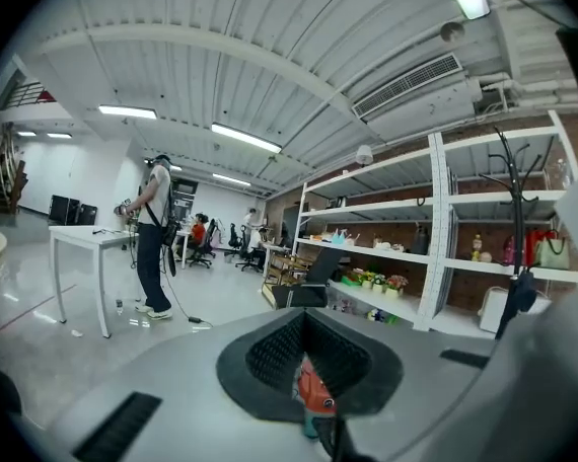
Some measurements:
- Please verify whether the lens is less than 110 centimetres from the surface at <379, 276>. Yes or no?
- No.
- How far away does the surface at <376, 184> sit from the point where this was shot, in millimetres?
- Roughly 1772 millimetres from the viewpoint.
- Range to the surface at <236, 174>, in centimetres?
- Close to 493.8 centimetres.
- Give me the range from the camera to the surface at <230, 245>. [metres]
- Roughly 5.440 metres from the viewpoint.
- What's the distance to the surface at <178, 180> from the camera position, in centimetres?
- Around 507.0 centimetres.
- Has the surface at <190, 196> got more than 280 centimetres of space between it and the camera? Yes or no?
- Yes.
